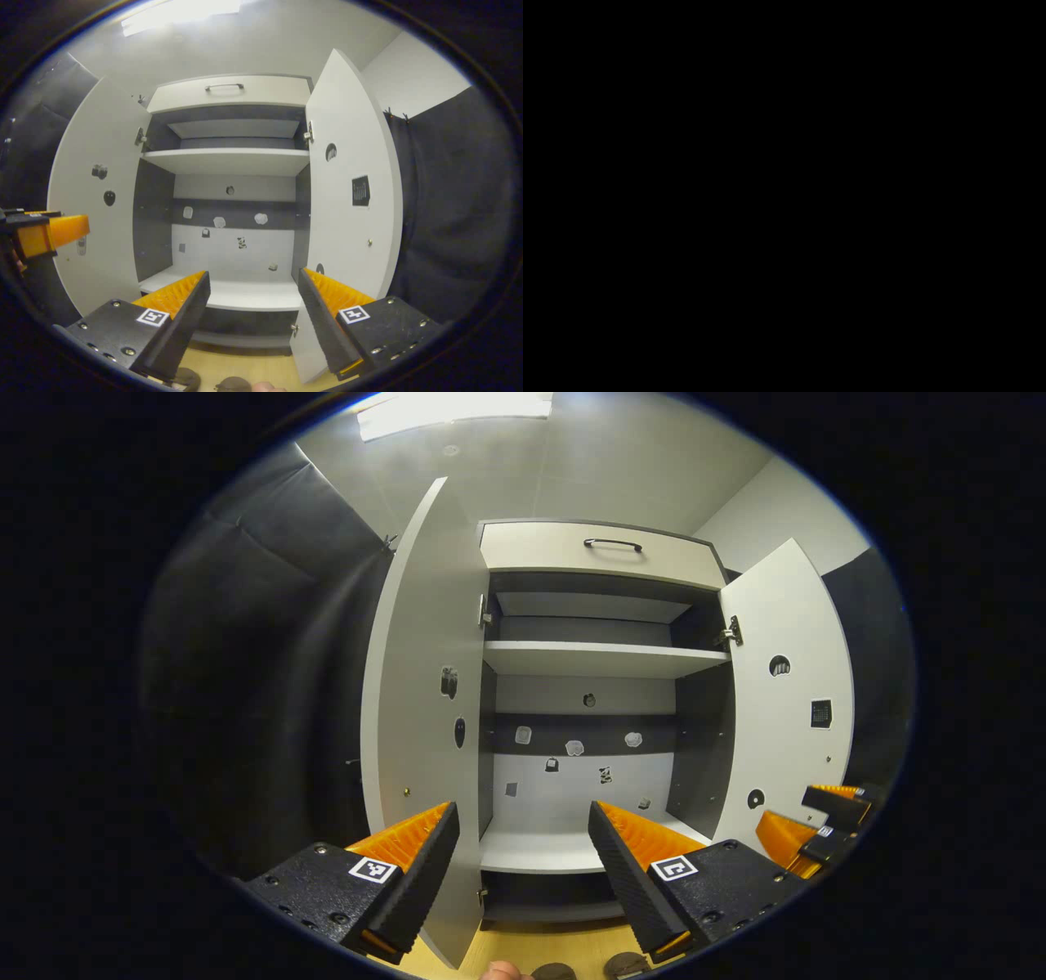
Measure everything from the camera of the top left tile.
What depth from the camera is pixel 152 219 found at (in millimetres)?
488

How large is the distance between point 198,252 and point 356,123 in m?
0.674

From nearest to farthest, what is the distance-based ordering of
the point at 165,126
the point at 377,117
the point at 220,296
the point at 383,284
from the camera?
the point at 383,284, the point at 377,117, the point at 220,296, the point at 165,126

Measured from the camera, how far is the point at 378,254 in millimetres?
146

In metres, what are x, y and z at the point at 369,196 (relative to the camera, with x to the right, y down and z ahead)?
(0.127, 0.001, 0.177)

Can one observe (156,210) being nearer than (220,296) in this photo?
No

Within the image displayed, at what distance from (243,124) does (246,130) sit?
48 mm

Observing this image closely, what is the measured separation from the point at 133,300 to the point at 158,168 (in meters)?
0.483

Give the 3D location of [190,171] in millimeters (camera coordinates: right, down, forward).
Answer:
(-263, -102, 611)

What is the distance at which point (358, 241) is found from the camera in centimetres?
19.0

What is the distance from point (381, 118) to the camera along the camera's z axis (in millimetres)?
147

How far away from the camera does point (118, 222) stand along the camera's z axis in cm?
30.9

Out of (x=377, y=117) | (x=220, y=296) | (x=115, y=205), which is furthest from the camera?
(x=220, y=296)

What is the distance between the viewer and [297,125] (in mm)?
527

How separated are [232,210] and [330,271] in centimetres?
46.1

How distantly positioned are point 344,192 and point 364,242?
0.092m

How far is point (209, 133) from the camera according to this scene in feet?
2.002

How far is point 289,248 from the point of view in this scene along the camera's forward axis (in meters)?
0.632

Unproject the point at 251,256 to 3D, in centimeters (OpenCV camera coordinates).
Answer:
(-3.6, 25.8, 62.4)

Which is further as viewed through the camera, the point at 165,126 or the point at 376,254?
the point at 165,126

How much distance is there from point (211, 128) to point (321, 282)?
2.001ft

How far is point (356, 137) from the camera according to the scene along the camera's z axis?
199 mm

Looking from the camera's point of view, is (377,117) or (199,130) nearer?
(377,117)
